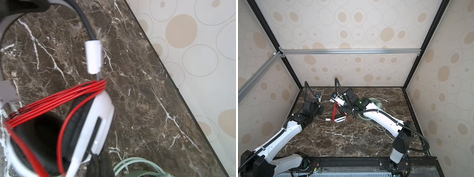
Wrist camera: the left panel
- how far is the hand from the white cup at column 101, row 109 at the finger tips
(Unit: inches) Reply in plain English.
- Straight-line range from the fingertips to the white cup at column 101, row 109: 2.5 in.
